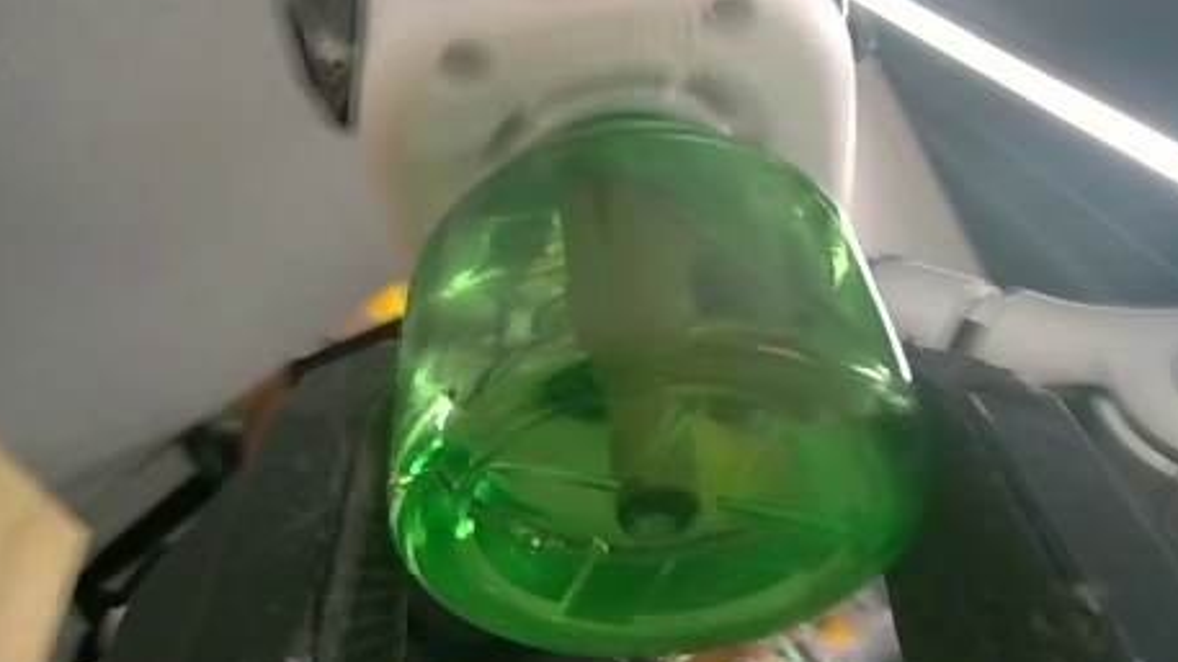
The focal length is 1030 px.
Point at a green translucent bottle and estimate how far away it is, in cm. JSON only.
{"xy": [658, 439], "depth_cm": 7.5}
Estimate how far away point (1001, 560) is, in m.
0.068
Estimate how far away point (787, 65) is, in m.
0.104
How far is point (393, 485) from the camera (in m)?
0.075
